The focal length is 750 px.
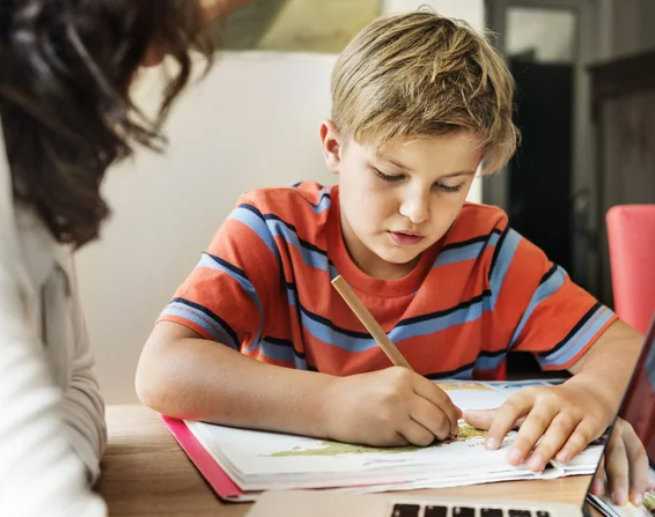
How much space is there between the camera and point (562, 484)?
55cm

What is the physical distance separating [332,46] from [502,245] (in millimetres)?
642

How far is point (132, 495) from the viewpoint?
52cm

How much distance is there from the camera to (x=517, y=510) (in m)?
0.47

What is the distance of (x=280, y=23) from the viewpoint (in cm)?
146

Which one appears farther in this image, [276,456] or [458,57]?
[458,57]

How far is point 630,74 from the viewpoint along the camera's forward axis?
2728 mm

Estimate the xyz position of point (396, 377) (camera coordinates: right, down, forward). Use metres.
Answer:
(0.06, 0.10, 0.65)

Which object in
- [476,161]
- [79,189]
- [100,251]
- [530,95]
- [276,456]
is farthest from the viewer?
[530,95]

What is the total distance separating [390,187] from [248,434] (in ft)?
1.16

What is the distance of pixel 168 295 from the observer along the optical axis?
145cm

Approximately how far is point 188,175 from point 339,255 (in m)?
0.55

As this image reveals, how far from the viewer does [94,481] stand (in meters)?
0.54

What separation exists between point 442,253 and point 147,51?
0.67 m

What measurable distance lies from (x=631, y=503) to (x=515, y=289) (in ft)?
1.82

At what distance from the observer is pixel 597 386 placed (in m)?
0.75

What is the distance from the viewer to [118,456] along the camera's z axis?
62 centimetres

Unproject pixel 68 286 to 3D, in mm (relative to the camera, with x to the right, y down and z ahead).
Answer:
(-150, 16, 437)

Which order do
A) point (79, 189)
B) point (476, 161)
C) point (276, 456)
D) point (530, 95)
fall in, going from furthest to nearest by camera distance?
point (530, 95) → point (476, 161) → point (276, 456) → point (79, 189)

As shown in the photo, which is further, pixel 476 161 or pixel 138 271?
pixel 138 271

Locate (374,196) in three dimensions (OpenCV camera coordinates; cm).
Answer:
(5, -7, 88)

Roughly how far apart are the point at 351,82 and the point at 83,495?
708 millimetres

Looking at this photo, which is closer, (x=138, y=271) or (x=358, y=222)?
(x=358, y=222)
